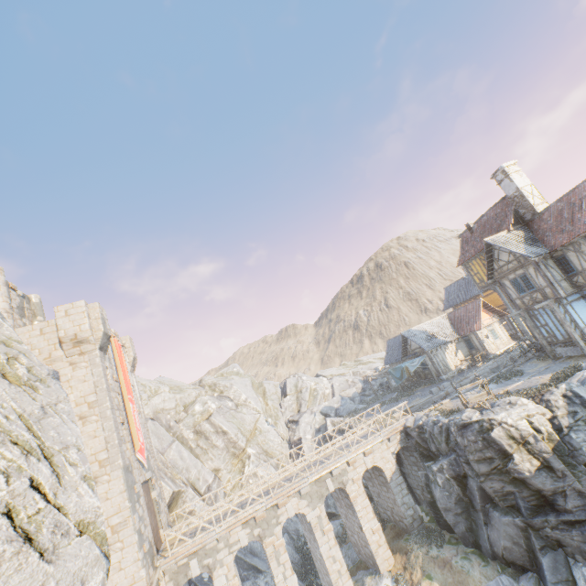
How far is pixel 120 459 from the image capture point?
1512cm

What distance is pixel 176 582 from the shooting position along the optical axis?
15625 mm

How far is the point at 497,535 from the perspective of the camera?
15.1 m

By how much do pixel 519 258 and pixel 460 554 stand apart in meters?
19.4

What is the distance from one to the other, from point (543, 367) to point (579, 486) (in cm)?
997

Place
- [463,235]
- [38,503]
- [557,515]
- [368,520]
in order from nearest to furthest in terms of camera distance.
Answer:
[38,503], [557,515], [368,520], [463,235]

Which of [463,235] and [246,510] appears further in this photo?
[463,235]

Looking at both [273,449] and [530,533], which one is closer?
[530,533]

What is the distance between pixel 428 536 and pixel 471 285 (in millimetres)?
29886

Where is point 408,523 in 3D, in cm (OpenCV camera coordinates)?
(773, 1536, 1955)

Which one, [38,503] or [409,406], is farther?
[409,406]

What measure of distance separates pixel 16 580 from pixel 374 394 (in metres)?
39.1

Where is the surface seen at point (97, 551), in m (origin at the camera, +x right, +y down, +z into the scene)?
(-5.50, 7.28, 8.25)

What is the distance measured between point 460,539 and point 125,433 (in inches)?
817

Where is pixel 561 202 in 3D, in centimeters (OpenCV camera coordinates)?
(1854, -622, 2022)

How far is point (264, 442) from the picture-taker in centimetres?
3525

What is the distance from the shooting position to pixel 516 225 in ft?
77.7

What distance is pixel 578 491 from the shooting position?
13.0 meters

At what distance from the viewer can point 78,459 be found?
9766 millimetres

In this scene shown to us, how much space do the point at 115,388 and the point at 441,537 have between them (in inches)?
880

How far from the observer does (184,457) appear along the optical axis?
2845 centimetres

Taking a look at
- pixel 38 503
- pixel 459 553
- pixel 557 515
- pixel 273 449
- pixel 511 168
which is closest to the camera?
pixel 38 503

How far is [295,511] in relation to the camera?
18219mm
